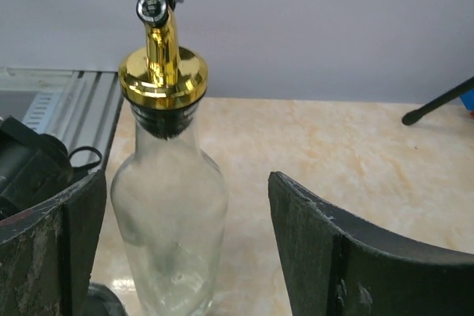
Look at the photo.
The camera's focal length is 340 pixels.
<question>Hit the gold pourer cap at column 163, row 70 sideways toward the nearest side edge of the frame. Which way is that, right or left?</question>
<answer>left</answer>
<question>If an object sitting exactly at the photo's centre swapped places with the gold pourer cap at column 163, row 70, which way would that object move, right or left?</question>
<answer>left</answer>
